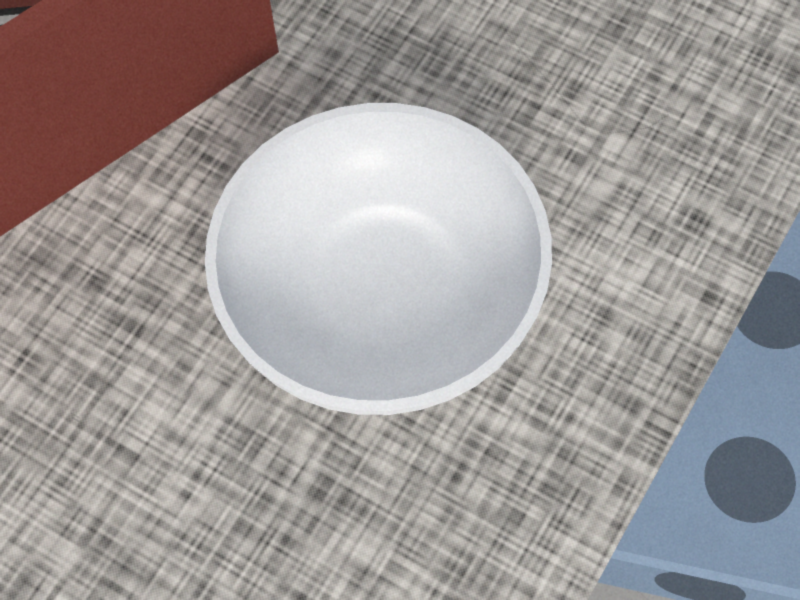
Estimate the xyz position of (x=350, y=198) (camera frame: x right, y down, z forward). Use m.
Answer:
(-0.015, -0.030, 0.461)

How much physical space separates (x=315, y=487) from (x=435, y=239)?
83 millimetres

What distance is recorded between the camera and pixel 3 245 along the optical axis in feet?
1.523

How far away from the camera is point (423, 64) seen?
0.488m

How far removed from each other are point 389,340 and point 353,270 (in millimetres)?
25

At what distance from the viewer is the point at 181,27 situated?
1.469 feet

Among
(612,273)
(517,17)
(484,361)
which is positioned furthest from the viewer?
(517,17)

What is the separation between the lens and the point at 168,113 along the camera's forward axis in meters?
0.476

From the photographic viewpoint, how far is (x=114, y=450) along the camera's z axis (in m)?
0.434

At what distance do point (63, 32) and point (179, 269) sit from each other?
0.081 metres

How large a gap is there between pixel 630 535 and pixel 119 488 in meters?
0.142

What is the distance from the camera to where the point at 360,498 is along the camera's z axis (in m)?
0.426

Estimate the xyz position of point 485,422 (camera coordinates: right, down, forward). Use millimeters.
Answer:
(24, 35, 435)

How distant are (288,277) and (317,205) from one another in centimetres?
2.4

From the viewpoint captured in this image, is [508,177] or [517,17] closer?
[508,177]

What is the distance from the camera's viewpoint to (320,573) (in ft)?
1.369

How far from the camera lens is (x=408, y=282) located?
450 millimetres

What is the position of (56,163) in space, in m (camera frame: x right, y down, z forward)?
(-0.102, -0.040, 0.457)

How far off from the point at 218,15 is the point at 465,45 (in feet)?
0.270

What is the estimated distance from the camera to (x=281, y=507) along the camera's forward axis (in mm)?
426

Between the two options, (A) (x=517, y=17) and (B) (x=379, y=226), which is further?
(A) (x=517, y=17)

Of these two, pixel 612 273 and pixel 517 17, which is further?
pixel 517 17

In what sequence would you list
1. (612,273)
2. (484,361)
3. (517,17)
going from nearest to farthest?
(484,361) < (612,273) < (517,17)
